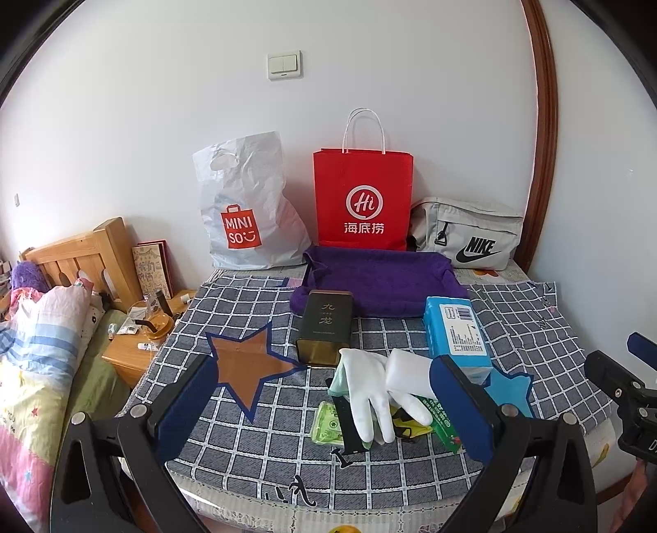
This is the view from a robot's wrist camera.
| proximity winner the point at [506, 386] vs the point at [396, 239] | the point at [506, 386] |
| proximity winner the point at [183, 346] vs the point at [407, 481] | the point at [407, 481] |
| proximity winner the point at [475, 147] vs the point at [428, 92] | the point at [428, 92] |
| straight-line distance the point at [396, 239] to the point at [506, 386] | 428 millimetres |
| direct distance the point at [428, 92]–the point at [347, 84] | 220 millimetres |
